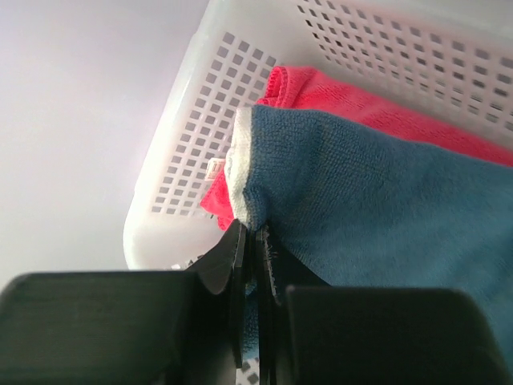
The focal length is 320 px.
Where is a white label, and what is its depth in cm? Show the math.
Pixel: (216, 164)
Opposite edges: (212, 180), (217, 158)
Span in the image = √((217 - 212)² + (180 - 158)²) = 23 px
Physical span ≈ 2.1 cm
Distance = focal length · physical span / span in the image = 320 · 2.1 / 23 = 29.2 cm
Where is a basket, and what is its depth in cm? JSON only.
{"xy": [437, 56], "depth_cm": 15.8}
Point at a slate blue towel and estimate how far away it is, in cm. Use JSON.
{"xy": [374, 208], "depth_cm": 13.4}
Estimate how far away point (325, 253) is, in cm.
13.5
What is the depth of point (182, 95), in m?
0.232
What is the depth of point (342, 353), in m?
0.030
